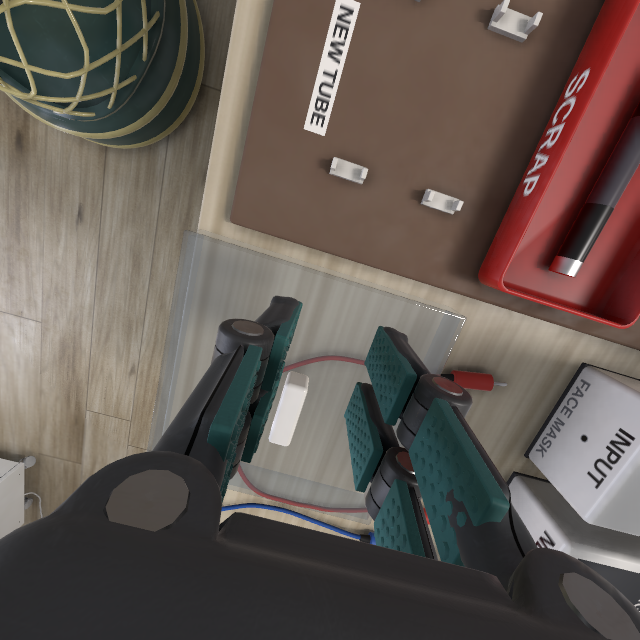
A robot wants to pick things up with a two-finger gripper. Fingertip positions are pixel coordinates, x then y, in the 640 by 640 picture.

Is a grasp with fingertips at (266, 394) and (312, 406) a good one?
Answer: Yes

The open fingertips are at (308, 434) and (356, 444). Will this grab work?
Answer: No

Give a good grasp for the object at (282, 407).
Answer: [[267, 387], [314, 400]]

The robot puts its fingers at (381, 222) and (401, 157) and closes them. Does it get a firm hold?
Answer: No

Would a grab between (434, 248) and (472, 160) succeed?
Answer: Yes

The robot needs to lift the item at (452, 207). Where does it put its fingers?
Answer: [[402, 196], [475, 215]]

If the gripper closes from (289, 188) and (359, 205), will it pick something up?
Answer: No

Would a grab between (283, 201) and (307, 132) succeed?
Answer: No

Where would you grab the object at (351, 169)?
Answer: [[312, 161], [383, 180]]

